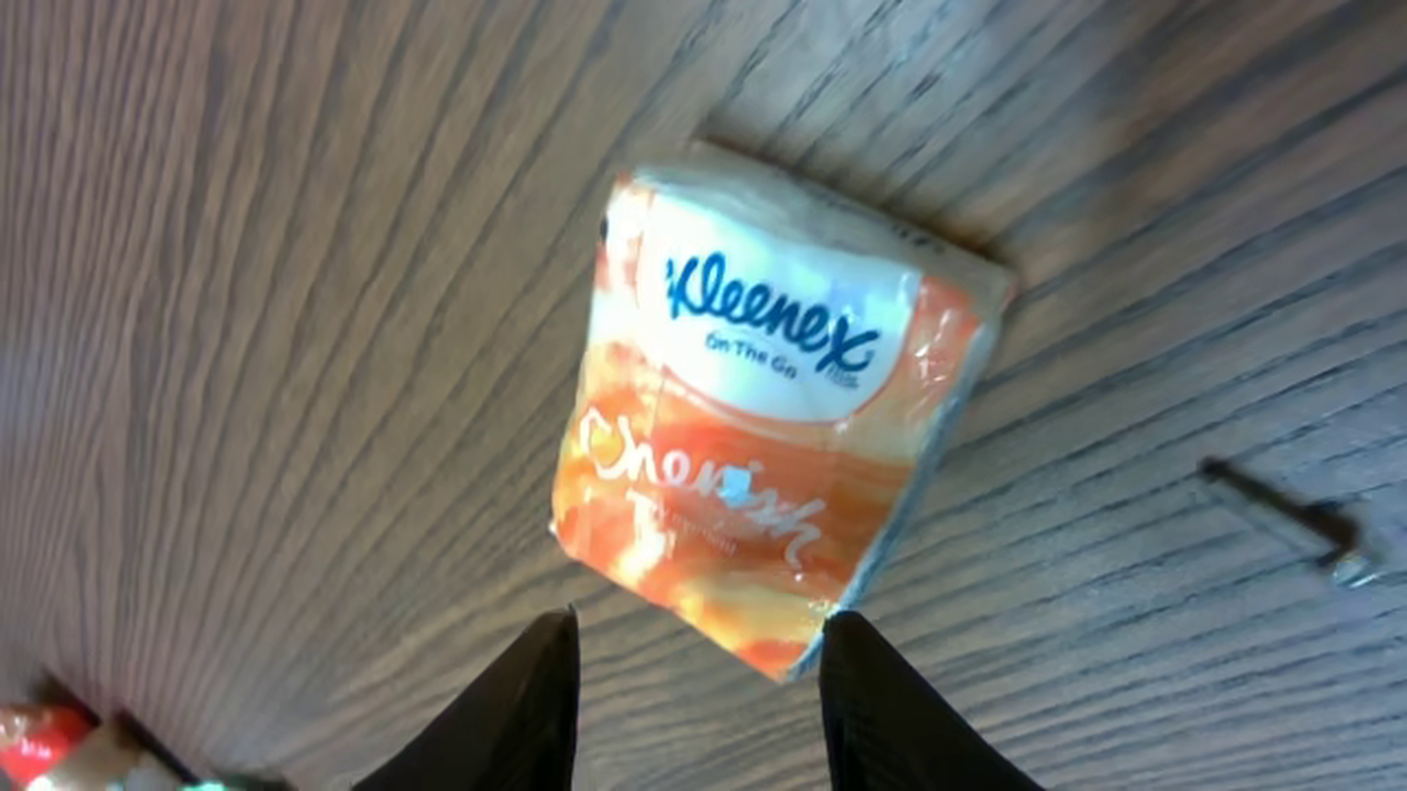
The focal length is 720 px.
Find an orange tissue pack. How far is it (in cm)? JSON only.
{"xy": [768, 418], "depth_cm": 9.8}
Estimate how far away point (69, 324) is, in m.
0.218
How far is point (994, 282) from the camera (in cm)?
9.7
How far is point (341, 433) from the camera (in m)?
0.188
